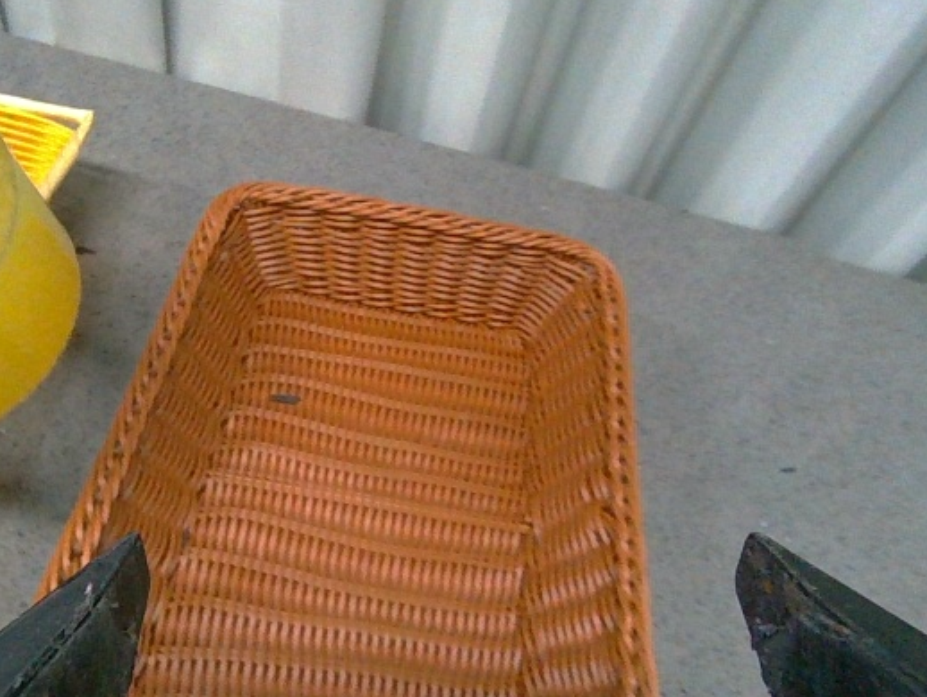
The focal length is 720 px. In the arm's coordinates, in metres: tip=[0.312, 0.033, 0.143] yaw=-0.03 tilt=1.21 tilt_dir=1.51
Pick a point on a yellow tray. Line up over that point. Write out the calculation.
Yellow tray: at (42, 133)
Where the gripper would land: below the image
Offset right in the image ≈ -0.202 m
Offset up in the image ≈ 0.358 m
Image right, in the arm's axes = (cos(yaw), sin(yaw)) = (cos(-0.03), sin(-0.03)) = (1.000, -0.030)
Image up, in the arm's axes = (-sin(yaw), cos(yaw)) = (0.030, 1.000)
Move = offset right × image right + offset up × image up = -0.202 × (1.000, -0.030) + 0.358 × (0.030, 1.000) = (-0.191, 0.364) m
Target = tip + move = (0.312, 0.033) + (-0.191, 0.364) = (0.121, 0.397) m
Length of the move = √((-0.191)² + 0.364²) = 0.411 m
Lined up before the move (within 0.02 m)? 0.411 ≥ 0.02, so no
